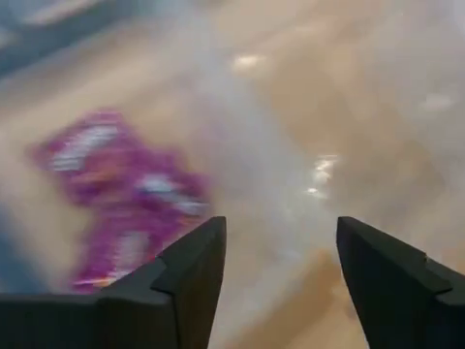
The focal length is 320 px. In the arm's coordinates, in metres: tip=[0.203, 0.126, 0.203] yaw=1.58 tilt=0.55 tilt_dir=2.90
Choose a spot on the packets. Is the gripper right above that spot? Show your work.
Packets: at (120, 209)
Going straight down, the gripper lands at: (236, 234)
Error right in the image ≈ -0.111 m
Error up in the image ≈ 0.023 m
Image right, in the arm's axes = (cos(yaw), sin(yaw)) = (cos(1.58), sin(1.58)) = (-0.009, 1.000)
Image up, in the arm's axes = (-sin(yaw), cos(yaw)) = (-1.000, -0.009)
Move = error right × image right + error up × image up = -0.111 × (-0.009, 1.000) + 0.023 × (-1.000, -0.009) = (-0.022, -0.111) m
New position = tip + move = (0.203, 0.126) + (-0.022, -0.111) = (0.181, 0.015) m
Distance to move = √((-0.022)² + (-0.111)²) = 0.113 m
Lined up (within 0.02 m)? 0.113 ≥ 0.02, so no
